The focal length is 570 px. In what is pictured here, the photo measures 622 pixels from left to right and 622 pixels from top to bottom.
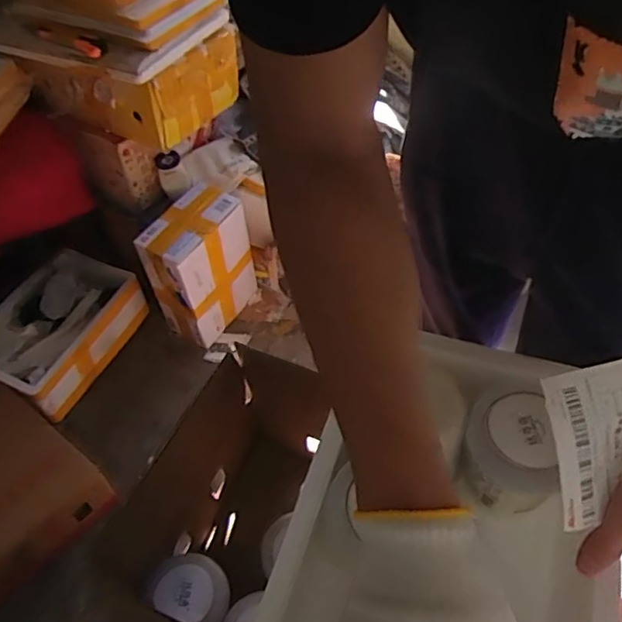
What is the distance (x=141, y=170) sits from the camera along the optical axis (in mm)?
1156

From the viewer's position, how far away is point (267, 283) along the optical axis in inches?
53.89

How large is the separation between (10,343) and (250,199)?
58.7 cm

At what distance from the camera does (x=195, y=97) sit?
1.07 metres

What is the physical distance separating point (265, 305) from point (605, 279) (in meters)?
0.94

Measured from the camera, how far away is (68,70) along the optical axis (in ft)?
3.35

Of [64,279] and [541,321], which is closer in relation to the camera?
[541,321]

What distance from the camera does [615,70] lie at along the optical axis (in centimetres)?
21.7

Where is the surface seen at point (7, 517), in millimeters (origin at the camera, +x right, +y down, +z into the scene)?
(-490, 334, 935)

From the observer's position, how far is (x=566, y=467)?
1.112 feet

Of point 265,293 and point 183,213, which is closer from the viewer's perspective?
point 183,213

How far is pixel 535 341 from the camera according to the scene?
55.8 cm

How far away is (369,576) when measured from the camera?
314mm

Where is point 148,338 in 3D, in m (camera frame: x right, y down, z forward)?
(-0.369, 0.062, 1.313)

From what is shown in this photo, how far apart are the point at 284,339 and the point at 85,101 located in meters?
0.62

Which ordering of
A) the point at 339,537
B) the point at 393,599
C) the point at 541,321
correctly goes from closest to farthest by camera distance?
the point at 393,599 → the point at 339,537 → the point at 541,321

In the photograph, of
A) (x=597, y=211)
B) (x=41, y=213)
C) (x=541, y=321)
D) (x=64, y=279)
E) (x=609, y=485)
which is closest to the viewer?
(x=609, y=485)

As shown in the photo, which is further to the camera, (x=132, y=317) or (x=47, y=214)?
(x=132, y=317)

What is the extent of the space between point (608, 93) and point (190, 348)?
1.18 m

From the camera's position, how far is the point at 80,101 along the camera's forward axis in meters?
1.09

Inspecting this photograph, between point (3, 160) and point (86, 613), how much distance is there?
795mm

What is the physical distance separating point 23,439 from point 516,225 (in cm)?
91.9

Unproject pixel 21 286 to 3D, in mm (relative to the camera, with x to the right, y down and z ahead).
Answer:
(-641, -53, 1292)
